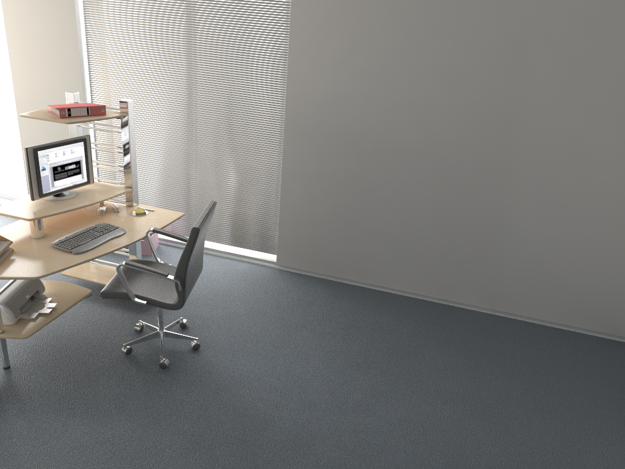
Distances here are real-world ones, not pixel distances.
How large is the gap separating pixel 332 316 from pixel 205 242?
1.67m

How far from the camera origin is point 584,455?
3224 millimetres

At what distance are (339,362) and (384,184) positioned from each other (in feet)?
5.08

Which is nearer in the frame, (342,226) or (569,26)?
(569,26)

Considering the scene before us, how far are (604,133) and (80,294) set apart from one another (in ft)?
13.0

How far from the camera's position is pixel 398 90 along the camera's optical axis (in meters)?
4.23

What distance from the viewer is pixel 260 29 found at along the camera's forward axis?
444 centimetres

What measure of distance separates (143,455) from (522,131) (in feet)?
11.1

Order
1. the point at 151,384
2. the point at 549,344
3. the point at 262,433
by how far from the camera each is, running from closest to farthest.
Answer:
1. the point at 262,433
2. the point at 151,384
3. the point at 549,344

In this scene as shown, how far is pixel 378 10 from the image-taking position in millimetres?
4065

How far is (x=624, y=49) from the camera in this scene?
370cm

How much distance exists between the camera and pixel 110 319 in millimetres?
4142

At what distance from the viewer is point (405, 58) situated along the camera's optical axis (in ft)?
13.6

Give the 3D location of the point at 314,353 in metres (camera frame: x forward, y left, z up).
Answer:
(3.94, -0.01, -0.87)

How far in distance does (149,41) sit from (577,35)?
3432 millimetres

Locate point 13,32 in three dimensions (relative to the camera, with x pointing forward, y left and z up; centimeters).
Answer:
(505, 279, 189)

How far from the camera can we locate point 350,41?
13.8 ft

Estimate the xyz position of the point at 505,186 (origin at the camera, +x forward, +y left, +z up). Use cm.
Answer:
(426, -152, 38)

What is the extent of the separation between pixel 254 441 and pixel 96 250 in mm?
1603

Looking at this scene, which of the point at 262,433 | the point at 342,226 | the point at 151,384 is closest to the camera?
the point at 262,433

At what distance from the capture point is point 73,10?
15.7 ft

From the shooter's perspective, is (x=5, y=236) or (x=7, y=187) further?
(x=7, y=187)

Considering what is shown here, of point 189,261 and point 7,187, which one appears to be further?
point 7,187
